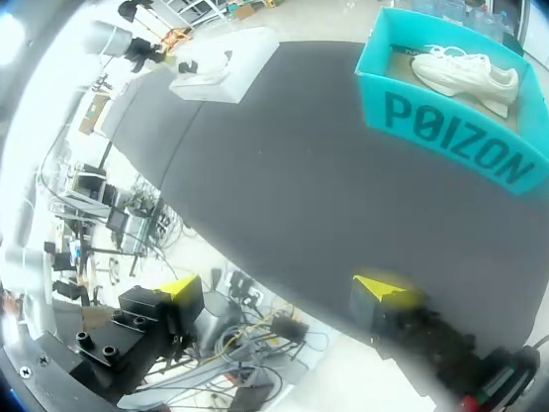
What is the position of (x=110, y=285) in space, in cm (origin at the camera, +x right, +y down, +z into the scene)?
(-263.5, 127.6, 239.4)

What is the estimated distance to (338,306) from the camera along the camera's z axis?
35.2cm

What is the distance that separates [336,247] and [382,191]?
0.451 ft

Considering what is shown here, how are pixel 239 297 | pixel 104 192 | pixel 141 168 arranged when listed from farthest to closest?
pixel 104 192 → pixel 239 297 → pixel 141 168

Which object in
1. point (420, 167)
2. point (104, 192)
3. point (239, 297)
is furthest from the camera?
point (104, 192)

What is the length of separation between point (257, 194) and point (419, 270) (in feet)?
1.25

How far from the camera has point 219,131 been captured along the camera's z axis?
0.60m

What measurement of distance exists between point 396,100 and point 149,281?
7.837 ft

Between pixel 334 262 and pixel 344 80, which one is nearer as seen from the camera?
pixel 334 262

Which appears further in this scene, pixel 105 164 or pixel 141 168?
pixel 105 164

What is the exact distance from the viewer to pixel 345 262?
14.38 inches

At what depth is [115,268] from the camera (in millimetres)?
2313

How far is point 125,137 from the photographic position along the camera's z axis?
1.09 metres

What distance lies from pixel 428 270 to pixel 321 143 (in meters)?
0.34

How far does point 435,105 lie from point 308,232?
33.1 cm

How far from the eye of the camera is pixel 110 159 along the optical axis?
3457mm

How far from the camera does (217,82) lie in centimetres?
51.3

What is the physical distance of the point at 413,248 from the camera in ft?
1.02

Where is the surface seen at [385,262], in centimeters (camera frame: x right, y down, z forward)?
(20.0, 10.4, 33.0)

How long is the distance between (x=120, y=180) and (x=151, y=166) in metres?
2.86

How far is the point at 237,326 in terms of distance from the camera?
1.08 m

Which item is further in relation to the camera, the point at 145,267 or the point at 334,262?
the point at 145,267

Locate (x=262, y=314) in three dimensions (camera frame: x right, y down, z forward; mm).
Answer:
(-71, 617, 1079)
